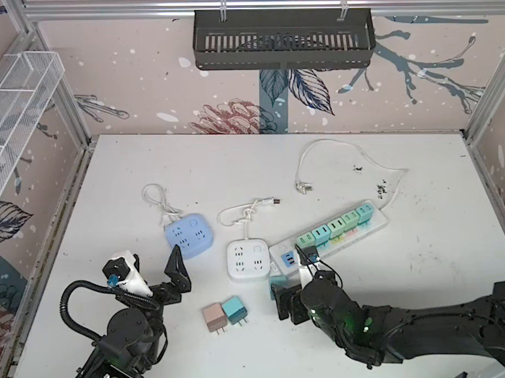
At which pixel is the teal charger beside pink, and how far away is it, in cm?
(235, 311), 86.8 cm
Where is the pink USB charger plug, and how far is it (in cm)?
(214, 315), 87.0 cm
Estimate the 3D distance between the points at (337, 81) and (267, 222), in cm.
44.3
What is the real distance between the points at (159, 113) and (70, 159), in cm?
30.4
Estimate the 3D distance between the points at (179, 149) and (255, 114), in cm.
25.2
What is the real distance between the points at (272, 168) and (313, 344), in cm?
48.1
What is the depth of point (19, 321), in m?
0.934
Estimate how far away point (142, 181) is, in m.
1.137
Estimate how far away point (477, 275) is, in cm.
95.2
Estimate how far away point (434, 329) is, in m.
0.545
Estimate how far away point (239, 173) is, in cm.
114.6
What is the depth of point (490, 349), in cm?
45.3
